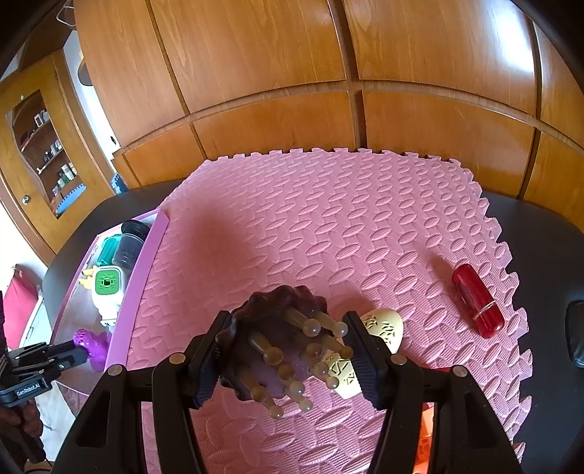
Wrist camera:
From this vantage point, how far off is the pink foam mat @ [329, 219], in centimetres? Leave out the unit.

26.2

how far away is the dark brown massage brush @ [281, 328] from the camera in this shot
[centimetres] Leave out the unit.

9.1

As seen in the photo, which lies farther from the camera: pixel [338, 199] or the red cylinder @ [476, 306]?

pixel [338, 199]

